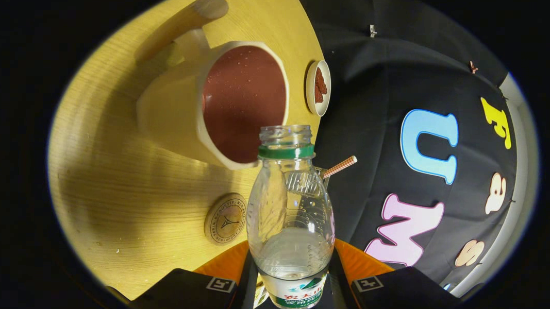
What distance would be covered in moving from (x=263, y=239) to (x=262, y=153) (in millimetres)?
59

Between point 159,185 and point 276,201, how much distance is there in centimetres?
13.9

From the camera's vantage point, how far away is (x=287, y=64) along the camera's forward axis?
346 millimetres

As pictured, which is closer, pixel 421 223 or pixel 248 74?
pixel 248 74

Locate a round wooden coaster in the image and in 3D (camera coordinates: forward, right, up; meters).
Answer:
(225, 218), at (0.238, -0.081, -0.112)

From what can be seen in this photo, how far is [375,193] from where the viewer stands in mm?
507

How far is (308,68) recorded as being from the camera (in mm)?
467

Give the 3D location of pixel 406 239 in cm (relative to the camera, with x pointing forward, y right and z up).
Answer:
(40.7, 48.6, -35.8)

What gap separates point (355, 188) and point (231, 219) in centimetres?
46.2

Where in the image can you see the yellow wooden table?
(115, 184)

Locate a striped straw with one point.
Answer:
[340, 167]

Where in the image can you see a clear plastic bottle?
[290,214]

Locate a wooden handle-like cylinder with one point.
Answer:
[181, 24]

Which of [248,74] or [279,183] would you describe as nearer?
[279,183]

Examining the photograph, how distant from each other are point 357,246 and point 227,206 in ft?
1.77

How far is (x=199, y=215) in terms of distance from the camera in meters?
0.20

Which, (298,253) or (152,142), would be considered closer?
(298,253)

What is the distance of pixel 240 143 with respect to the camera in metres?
0.12

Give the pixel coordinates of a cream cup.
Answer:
(217, 101)

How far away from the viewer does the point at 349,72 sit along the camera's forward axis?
68.6cm

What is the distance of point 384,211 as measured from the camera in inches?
18.70

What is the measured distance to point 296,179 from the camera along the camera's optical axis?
0.292 feet

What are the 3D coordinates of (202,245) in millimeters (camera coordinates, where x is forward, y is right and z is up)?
(203, -115, -152)
